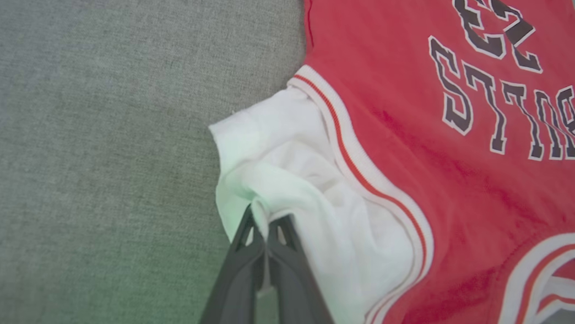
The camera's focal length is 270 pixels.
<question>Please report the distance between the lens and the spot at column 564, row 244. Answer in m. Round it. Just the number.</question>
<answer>0.16</answer>
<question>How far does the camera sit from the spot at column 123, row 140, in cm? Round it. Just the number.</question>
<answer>12</answer>
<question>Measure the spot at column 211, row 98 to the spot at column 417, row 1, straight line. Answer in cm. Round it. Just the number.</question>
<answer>17</answer>
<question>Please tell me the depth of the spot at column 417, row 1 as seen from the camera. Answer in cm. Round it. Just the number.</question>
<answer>21</answer>
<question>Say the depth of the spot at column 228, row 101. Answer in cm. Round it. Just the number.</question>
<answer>14</answer>
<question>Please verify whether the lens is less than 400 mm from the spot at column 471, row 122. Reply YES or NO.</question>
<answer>YES</answer>
